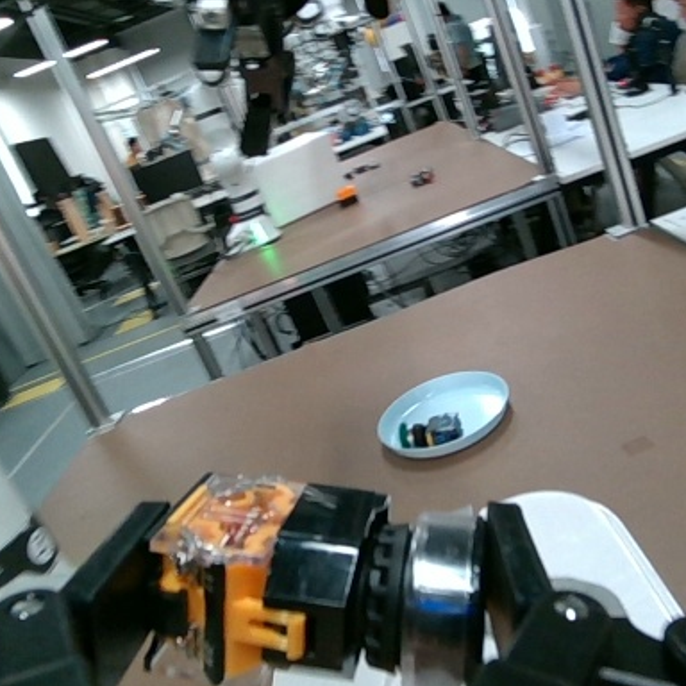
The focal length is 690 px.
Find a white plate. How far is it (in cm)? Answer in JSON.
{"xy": [474, 395], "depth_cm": 95.3}
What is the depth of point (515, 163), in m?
2.32
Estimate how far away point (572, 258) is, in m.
1.34
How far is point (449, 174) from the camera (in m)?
2.58
